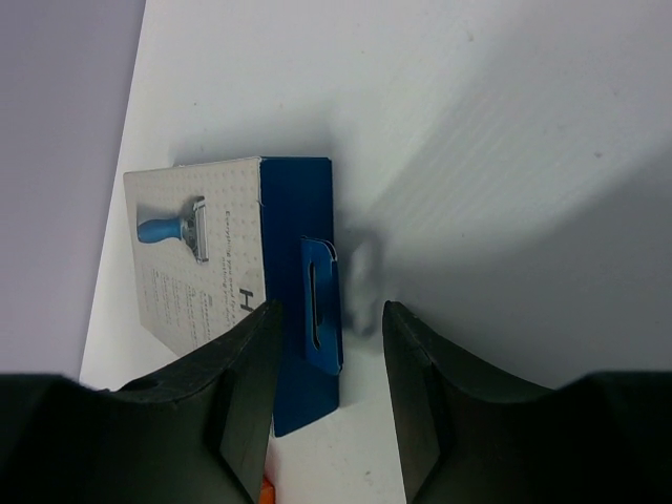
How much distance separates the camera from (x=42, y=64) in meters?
0.32

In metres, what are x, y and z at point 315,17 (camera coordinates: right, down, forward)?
(-0.007, -0.092, 0.161)

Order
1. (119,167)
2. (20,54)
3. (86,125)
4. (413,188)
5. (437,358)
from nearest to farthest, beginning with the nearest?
1. (437,358)
2. (413,188)
3. (20,54)
4. (86,125)
5. (119,167)

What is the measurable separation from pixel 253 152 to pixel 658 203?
170mm

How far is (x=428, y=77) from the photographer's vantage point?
0.12 m

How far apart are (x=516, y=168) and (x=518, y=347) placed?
4.9cm

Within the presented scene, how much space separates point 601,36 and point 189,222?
169 mm

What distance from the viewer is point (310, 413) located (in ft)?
0.56

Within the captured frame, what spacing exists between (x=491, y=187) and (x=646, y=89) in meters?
0.04

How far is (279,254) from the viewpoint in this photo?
153mm

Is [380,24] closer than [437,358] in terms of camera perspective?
No

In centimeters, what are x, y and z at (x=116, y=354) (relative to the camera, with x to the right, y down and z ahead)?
(-29.3, 13.9, 55.2)

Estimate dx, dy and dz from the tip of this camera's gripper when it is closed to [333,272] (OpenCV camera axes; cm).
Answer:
(0.3, -1.1, -0.3)

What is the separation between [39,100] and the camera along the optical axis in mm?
347

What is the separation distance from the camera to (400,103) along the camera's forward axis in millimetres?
134

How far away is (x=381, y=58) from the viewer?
0.14 m

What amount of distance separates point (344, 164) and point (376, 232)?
0.03 meters

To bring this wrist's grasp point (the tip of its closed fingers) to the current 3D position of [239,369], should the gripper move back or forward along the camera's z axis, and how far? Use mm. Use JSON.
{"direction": "back", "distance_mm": 63}

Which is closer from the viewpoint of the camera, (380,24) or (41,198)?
(380,24)

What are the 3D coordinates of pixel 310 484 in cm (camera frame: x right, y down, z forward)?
(-1.2, 11.9, 20.9)

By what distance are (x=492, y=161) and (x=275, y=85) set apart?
0.11 m

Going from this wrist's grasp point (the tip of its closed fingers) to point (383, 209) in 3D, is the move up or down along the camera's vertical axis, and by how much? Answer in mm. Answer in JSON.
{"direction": "up", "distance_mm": 33}

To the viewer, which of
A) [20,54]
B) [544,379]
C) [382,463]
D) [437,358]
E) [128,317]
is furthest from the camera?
[128,317]

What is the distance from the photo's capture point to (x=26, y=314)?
0.63 m

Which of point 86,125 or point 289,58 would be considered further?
point 86,125

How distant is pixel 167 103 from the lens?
29.5 cm

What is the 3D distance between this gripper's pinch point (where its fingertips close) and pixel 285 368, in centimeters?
3.3
